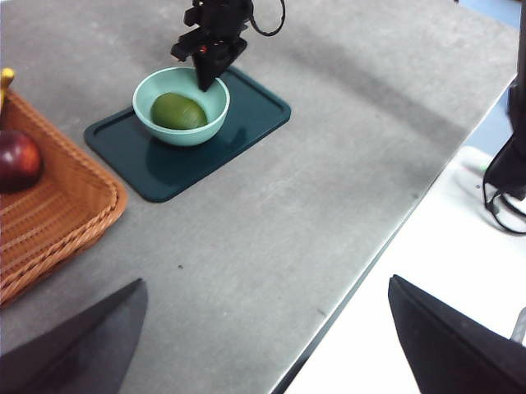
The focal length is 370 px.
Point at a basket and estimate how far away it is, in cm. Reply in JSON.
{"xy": [49, 206], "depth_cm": 42.5}
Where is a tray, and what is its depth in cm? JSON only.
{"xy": [239, 123], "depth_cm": 55.1}
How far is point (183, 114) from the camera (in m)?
0.482
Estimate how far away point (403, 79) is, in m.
0.674
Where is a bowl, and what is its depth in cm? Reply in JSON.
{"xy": [182, 107], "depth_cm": 48.5}
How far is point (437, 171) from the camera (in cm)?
54.3
